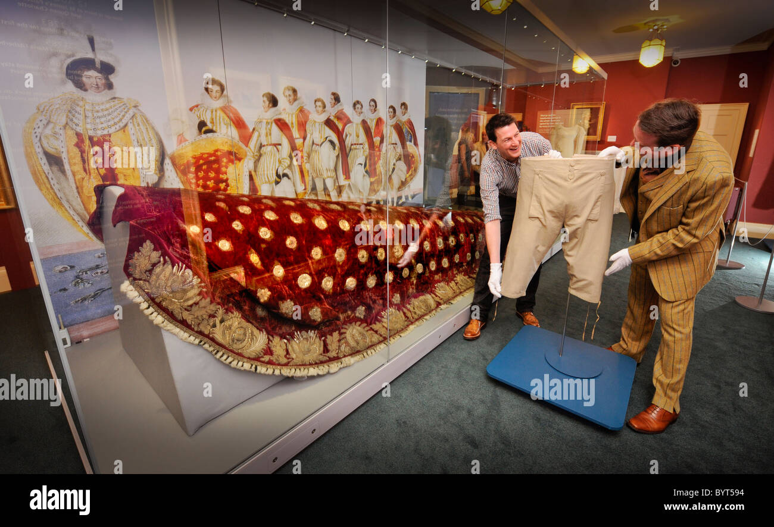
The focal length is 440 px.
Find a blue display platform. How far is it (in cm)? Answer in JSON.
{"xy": [562, 388], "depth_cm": 226.4}
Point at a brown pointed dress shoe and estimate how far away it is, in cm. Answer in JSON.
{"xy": [652, 420], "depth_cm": 206.3}
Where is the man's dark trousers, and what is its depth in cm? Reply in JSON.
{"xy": [483, 269], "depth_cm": 300.1}
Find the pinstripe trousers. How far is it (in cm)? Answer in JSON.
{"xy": [670, 335], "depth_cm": 204.7}
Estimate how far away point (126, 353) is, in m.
1.883
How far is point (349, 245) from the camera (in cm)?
219.7
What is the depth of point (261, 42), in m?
1.622
